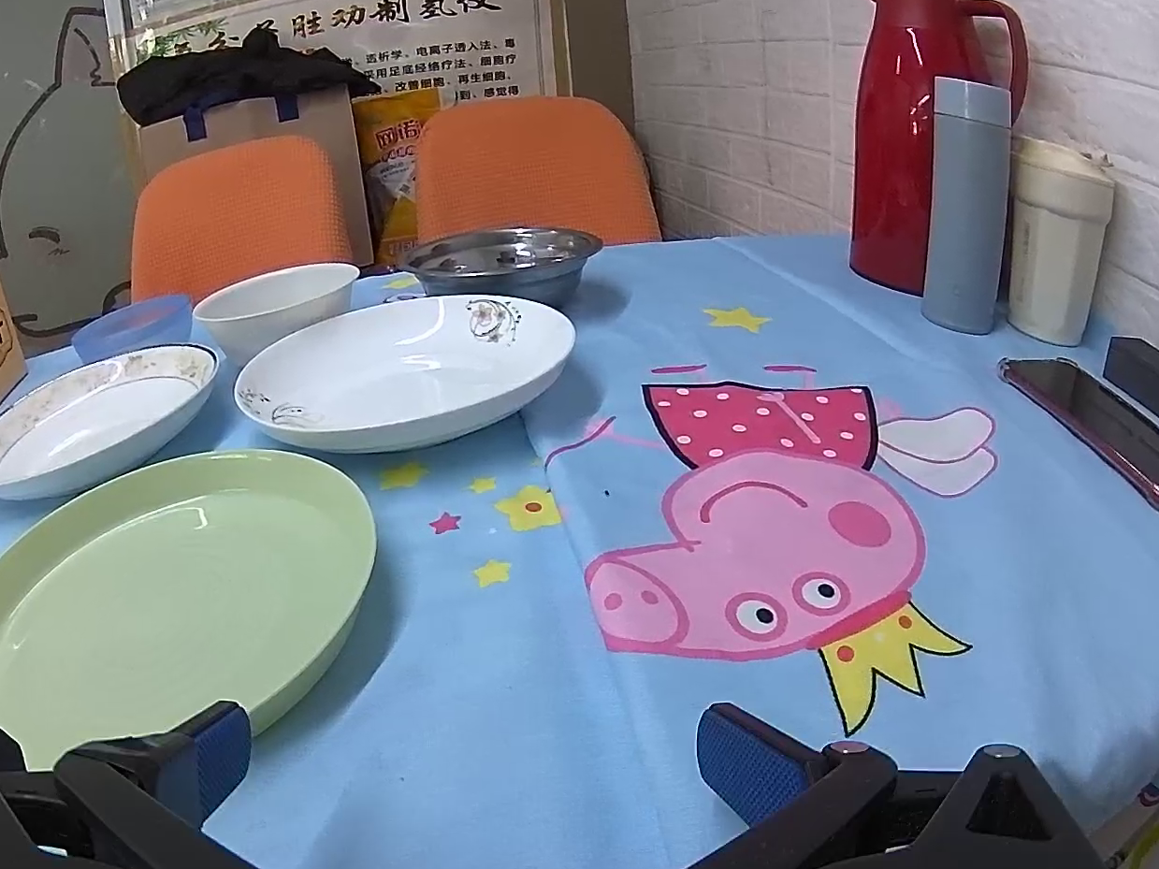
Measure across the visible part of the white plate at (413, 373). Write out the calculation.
Real span: about 16.8 cm
Edge pixels: (241, 409), (573, 339)
Apparent span = sqrt((573 - 241)^2 + (409 - 339)^2) = 339 px
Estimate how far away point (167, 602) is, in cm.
24.3
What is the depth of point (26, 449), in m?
0.374
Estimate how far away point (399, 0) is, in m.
1.090
